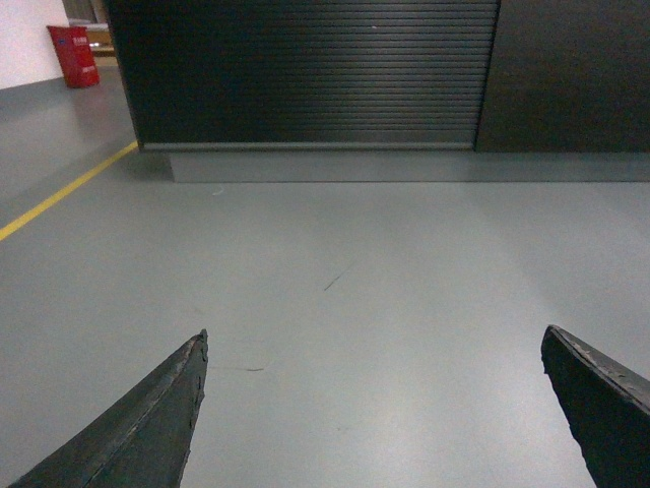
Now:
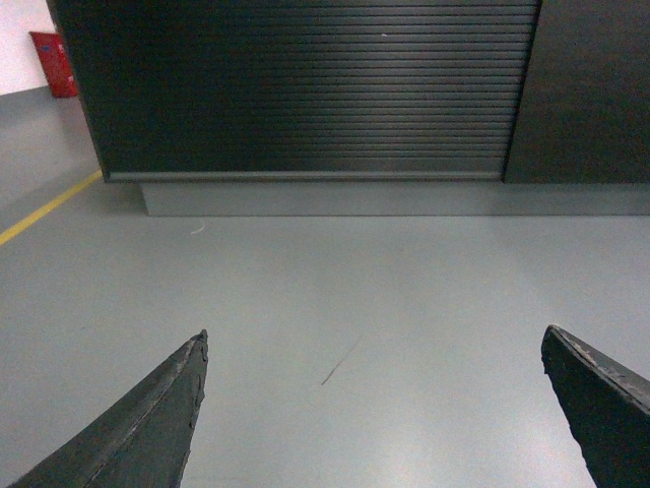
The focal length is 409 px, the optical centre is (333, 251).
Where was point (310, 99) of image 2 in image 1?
[314, 80]
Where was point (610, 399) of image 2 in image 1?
on the gripper
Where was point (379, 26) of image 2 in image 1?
[370, 20]
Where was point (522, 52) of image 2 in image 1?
[487, 41]
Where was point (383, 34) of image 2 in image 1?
[373, 26]
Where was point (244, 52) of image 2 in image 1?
[260, 41]
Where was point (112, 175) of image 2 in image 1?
[146, 145]
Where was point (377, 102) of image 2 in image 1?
[369, 83]
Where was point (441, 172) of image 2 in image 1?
[423, 142]
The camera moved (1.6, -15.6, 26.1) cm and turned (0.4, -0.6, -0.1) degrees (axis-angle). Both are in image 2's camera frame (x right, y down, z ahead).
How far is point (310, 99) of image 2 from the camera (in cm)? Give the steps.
Match in image 1: (314, 80)
Lens distortion: small
With the camera's turn undone = (314, 80) rotated by (-0.4, 0.6, 0.1) degrees = (319, 83)
Parallax in y = 83 - 99 = -16 px
Pixels from centre = 83 - 251 = -168 px
Depth = (focal length * move down - pixels from centre * move ahead) / parallax = (409 * (-15.6) - (-168) * 26.1) / (-16) = (-6380.4 - (-4384.8)) / (-16) = -1995.6 / (-16) = 124.7 cm
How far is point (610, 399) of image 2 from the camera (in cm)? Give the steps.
Match in image 1: it moves with the camera, so can't triangulate
Depth ≈ 7.5 cm
